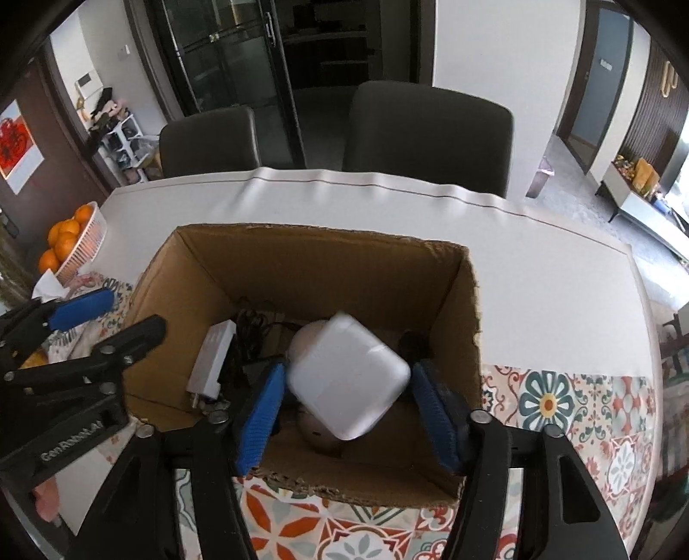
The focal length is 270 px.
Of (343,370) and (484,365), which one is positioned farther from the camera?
(484,365)

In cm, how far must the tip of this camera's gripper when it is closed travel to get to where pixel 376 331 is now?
15.4

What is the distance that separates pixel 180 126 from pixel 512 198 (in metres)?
1.570

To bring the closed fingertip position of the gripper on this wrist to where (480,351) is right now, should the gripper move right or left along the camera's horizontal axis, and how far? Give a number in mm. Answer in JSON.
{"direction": "right", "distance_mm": 66}

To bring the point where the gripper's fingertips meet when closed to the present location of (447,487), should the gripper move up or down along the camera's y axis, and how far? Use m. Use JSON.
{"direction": "down", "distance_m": 0.059}

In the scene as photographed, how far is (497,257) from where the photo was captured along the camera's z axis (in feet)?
1.097

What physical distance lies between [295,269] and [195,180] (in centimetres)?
48.7

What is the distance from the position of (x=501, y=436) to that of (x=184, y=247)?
0.258 meters

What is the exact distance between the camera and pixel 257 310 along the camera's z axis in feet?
0.987

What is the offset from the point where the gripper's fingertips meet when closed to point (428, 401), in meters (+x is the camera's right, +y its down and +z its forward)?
(0.028, 0.002, -0.039)

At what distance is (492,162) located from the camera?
1.550ft

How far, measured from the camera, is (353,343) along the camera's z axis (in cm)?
10.6

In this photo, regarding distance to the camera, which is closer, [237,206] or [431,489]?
[431,489]

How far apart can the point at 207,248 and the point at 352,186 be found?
0.949 ft

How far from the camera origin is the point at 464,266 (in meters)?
0.156

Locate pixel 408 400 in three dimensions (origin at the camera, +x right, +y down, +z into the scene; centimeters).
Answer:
(6.1, 10.4, 24.7)

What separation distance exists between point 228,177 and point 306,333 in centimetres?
42.4

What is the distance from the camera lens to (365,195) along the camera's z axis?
408 millimetres

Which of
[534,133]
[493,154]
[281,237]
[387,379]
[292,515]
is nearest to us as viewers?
[387,379]

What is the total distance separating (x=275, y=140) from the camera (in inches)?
55.98

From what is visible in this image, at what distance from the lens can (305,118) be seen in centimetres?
211.1

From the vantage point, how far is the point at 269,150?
59.10 inches

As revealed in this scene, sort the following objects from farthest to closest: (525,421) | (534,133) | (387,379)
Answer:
(534,133)
(525,421)
(387,379)

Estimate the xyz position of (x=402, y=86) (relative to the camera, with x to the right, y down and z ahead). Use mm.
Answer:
(119, -461, 440)

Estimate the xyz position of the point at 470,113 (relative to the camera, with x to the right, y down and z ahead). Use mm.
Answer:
(262, -393, 424)

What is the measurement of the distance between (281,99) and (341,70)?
6.336 ft
